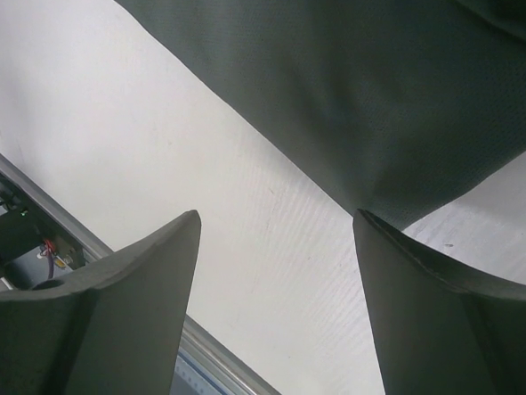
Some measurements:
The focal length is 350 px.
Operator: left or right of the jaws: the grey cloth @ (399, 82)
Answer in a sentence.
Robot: I'm going with right.
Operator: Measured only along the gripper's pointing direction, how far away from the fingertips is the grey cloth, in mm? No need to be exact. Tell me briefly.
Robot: Roughly 28 mm ahead of the tips.
